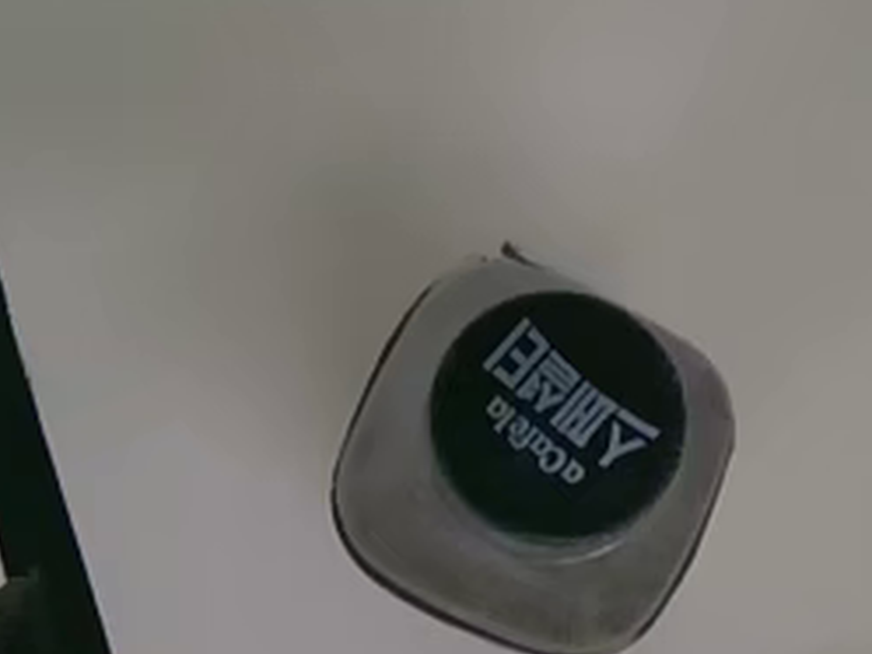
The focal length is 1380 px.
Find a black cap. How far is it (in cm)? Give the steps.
Location: (562, 410)
Edges: (432, 416), (684, 416)
Span in pixels = 684 - 432 = 252 px
True span ≈ 3.7 cm
Distance = focal length × true span / span in pixels = 1380 × 3.7 / 252 = 20.3 cm
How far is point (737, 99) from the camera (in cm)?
38.3
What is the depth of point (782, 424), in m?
0.378
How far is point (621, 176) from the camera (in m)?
0.377
